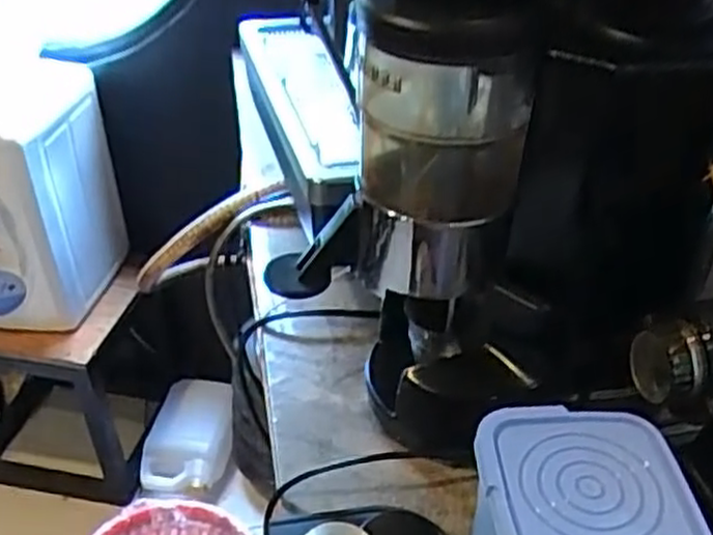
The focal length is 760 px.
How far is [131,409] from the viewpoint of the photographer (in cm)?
198.7

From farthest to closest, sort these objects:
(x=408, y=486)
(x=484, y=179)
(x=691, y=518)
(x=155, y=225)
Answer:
(x=155, y=225), (x=408, y=486), (x=484, y=179), (x=691, y=518)

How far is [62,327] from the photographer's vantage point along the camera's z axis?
149.0 cm

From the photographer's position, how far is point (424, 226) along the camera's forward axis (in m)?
0.532

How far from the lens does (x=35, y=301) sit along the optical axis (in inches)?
57.82

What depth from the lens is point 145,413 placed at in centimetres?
200.4

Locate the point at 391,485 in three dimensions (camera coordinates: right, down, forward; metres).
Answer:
(0.029, 0.183, 0.624)

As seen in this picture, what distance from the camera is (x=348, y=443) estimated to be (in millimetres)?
674

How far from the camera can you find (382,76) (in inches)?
18.87

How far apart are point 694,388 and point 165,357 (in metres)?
1.559

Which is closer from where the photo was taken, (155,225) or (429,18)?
(429,18)

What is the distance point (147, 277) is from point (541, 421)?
2.391ft

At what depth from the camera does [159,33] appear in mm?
1446

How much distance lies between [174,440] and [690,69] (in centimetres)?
147.5

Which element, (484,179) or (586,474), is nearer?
(586,474)

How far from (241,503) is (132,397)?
0.452 meters

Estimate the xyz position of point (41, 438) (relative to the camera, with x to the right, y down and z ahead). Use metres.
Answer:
(-0.772, 0.421, 1.849)

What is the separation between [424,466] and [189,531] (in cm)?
83.3

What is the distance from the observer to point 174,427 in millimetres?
1750

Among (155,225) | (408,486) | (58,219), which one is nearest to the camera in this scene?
(408,486)

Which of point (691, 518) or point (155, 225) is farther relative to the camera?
point (155, 225)

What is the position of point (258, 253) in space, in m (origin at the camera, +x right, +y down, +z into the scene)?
(-0.125, -0.015, 0.984)

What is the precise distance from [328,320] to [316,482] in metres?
0.206
